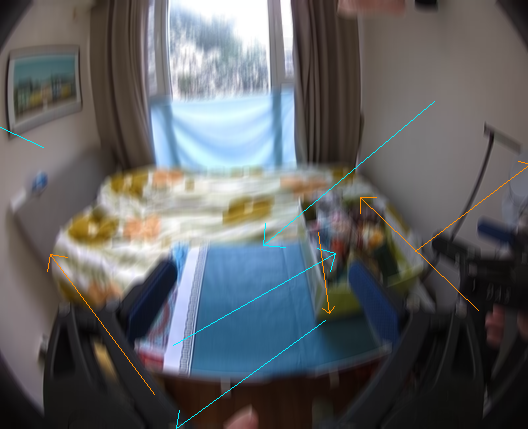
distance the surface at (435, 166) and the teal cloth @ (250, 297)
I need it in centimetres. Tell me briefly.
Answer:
approx 96.7 centimetres
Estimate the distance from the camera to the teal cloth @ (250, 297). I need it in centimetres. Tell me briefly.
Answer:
Roughly 46.5 centimetres from the viewpoint.
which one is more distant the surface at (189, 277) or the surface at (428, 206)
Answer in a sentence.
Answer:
The surface at (428, 206) is deeper.
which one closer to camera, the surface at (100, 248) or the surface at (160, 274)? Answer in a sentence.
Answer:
The surface at (160, 274) is closest.
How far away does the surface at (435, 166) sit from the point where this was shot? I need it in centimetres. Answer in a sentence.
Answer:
That's 69.9 centimetres.
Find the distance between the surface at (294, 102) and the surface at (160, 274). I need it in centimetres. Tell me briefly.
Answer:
Roughly 152.5 centimetres in a straight line.
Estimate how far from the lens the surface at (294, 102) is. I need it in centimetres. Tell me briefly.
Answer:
Close to 137.1 centimetres.
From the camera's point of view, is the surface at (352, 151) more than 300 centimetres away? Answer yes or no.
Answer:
no
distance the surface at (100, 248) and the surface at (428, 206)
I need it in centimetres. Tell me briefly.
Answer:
Roughly 168.5 centimetres in a straight line.
